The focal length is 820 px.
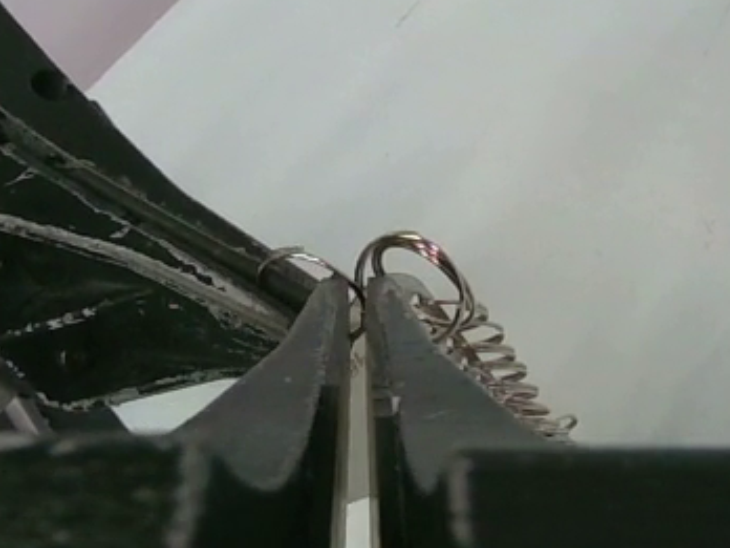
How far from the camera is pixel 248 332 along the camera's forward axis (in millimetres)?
162

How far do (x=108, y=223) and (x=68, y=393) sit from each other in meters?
0.049

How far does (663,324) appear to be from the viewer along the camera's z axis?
0.364m

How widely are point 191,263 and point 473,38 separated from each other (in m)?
0.395

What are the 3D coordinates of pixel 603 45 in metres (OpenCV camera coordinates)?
(0.138, -0.132, 0.465)

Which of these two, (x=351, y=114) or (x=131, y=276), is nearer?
(x=131, y=276)

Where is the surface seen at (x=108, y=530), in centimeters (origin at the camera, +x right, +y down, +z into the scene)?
(-1.0, 1.0, 3.3)

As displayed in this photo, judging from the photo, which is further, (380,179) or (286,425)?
(380,179)

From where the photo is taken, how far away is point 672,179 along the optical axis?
0.401m

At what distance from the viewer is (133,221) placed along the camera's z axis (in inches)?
6.58

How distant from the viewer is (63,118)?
17.4 centimetres

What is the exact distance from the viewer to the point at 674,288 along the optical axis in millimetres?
371

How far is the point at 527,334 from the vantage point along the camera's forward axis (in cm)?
39.1

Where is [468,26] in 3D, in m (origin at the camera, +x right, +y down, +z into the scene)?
(0.067, -0.161, 0.523)

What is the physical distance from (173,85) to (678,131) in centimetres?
38.8

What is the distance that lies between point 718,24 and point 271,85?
296mm

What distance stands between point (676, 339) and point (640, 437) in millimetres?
47

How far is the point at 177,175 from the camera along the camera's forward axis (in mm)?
570

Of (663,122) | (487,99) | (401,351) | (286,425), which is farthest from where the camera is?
(487,99)

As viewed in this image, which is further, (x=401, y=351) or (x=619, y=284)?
(x=619, y=284)

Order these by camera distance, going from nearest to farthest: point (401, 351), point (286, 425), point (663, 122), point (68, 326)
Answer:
1. point (286, 425)
2. point (401, 351)
3. point (68, 326)
4. point (663, 122)

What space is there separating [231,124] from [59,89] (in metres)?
0.401

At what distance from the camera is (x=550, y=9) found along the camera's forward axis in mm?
500
